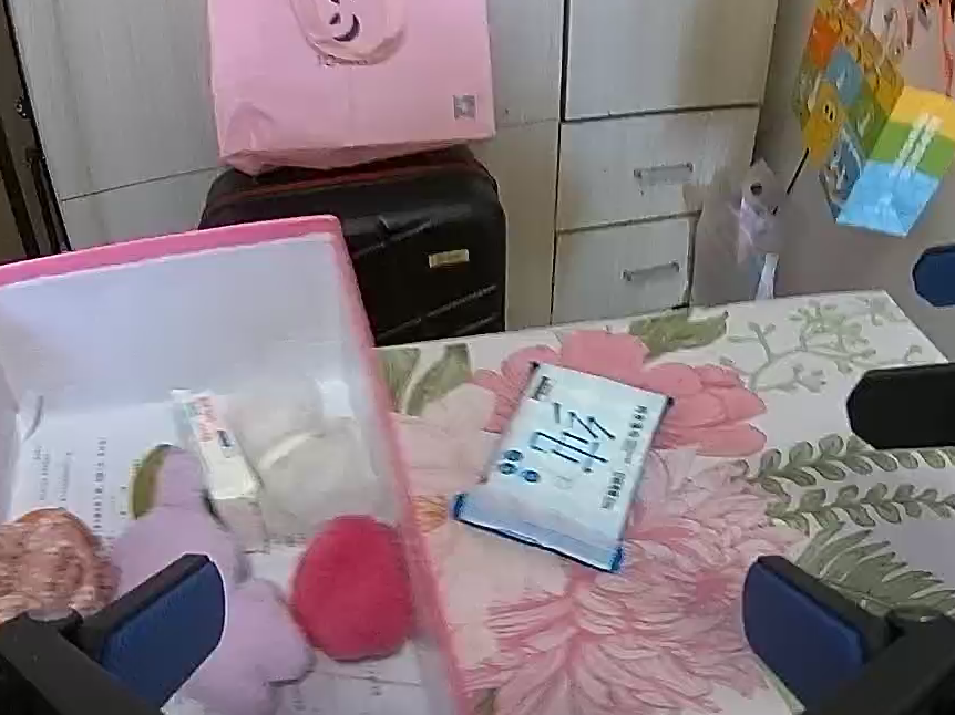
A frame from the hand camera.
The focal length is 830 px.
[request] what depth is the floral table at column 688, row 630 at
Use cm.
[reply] 35.7 cm
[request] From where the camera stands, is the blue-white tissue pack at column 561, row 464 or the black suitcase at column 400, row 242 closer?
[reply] The blue-white tissue pack
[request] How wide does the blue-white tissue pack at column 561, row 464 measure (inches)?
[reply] 2.9 in
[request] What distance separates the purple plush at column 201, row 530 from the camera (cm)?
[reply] 33.7 cm
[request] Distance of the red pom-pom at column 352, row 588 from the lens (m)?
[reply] 0.313 m
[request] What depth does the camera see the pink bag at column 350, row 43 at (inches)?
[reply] 34.1 in
